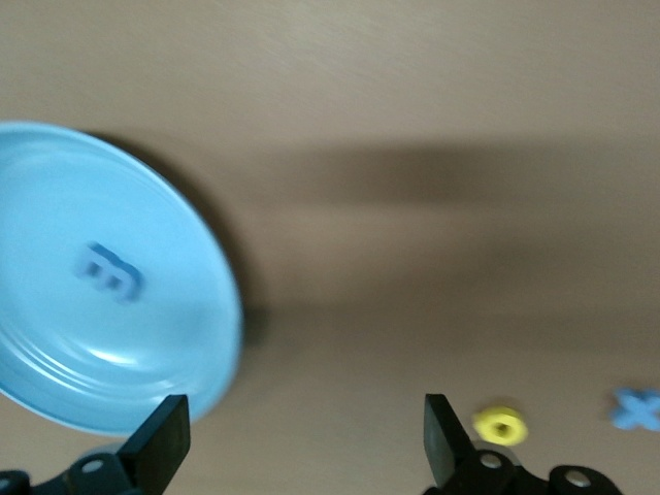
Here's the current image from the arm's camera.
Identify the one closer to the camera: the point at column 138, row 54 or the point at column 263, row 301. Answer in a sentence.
From the camera's viewpoint, the closer of the point at column 138, row 54 and the point at column 263, row 301 is the point at column 138, row 54.
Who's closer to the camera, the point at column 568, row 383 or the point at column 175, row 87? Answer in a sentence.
Of the point at column 568, row 383 and the point at column 175, row 87, the one in front from the camera's view is the point at column 175, row 87.
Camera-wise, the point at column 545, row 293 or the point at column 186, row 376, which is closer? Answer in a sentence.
Between the point at column 545, row 293 and the point at column 186, row 376, the one closer to the camera is the point at column 545, row 293.
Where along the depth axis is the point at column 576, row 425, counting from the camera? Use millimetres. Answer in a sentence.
The distance from the camera to the point at column 576, row 425 is 245 mm.
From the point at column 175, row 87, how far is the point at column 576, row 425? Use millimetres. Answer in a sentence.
The distance of the point at column 175, row 87 from the point at column 576, row 425 is about 303 mm.
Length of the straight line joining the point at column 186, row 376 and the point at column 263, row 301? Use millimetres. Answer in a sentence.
Between the point at column 186, row 376 and the point at column 263, row 301, the distance is 73 mm.
